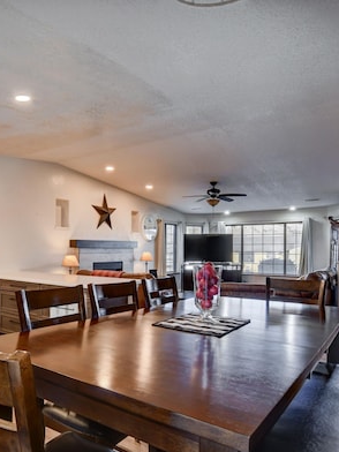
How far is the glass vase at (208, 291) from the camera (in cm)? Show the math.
Opposite edges: (207, 261), (206, 319)
Physical span ≈ 29.5 cm
Span in pixels = √((207 - 206)² + (319 - 261)²) = 58 px
Focal length ≈ 370 px
Depth = focal length · physical span / span in pixels = 370 · 29.5 / 58 = 188.2 cm
